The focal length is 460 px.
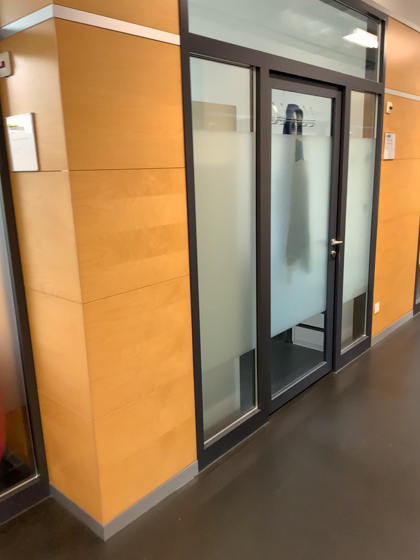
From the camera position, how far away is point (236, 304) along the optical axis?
2.61m

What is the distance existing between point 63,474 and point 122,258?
1071 mm

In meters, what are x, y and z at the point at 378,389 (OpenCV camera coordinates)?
(1.20, 0.82, 3.28)

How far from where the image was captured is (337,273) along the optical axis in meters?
3.46

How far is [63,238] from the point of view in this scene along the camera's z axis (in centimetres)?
185

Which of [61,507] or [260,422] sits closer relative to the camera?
[61,507]

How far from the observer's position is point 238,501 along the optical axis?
2.24 meters

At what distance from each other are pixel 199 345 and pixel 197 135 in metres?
1.09

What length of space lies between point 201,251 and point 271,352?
1.77m

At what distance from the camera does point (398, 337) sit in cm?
426

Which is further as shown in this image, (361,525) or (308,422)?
(308,422)

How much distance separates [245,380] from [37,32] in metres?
2.50

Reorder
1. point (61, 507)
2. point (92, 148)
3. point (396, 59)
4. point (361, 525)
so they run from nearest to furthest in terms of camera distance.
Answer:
1. point (92, 148)
2. point (361, 525)
3. point (61, 507)
4. point (396, 59)

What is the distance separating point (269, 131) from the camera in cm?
281

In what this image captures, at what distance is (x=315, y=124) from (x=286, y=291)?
199 cm

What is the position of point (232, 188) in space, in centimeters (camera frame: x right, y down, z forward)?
(12, -46, 250)

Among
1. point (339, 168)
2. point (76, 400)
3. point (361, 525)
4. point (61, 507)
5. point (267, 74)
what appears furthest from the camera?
point (339, 168)

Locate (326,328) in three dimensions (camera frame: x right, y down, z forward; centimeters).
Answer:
(88, 41, 349)

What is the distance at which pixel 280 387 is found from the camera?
10.8ft

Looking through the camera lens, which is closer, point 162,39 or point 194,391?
point 162,39

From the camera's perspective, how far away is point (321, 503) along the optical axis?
7.23ft

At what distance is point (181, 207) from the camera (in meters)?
2.14

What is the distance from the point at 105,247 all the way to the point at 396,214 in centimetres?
289
